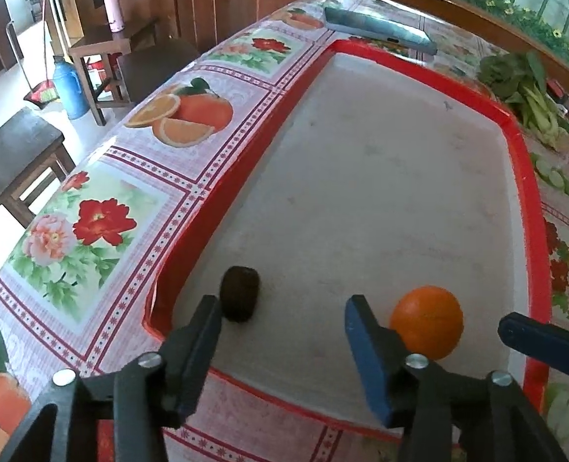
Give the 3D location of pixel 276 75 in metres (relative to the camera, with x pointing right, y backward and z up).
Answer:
(-0.007, -0.249, 0.141)

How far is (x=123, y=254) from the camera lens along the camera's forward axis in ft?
0.495

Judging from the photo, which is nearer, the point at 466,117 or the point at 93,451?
the point at 93,451

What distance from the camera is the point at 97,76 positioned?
1.276 metres

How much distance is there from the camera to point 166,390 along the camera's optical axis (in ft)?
0.220

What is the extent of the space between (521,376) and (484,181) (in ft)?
0.509

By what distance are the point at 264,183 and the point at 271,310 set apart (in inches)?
3.13

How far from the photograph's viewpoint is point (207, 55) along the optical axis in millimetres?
269

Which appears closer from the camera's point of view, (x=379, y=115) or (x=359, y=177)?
(x=359, y=177)

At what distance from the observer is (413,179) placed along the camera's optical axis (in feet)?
0.653

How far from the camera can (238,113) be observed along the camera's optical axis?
8.50 inches

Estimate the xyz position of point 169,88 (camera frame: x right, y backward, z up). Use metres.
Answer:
(-0.099, -0.225, 0.122)

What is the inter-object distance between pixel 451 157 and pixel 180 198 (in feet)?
0.686

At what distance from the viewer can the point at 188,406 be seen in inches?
2.69

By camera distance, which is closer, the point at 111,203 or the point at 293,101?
the point at 111,203

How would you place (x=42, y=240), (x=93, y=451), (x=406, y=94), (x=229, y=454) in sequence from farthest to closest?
1. (x=406, y=94)
2. (x=42, y=240)
3. (x=229, y=454)
4. (x=93, y=451)

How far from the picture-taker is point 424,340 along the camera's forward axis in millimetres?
114

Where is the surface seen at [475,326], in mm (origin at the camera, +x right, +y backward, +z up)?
(112, -146, -57)

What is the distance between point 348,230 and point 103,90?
165.7 cm

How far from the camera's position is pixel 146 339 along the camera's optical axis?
13.2 centimetres

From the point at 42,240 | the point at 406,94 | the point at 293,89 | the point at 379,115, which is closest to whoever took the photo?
the point at 42,240

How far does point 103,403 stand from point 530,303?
22.1 cm

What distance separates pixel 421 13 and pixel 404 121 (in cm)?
41.9
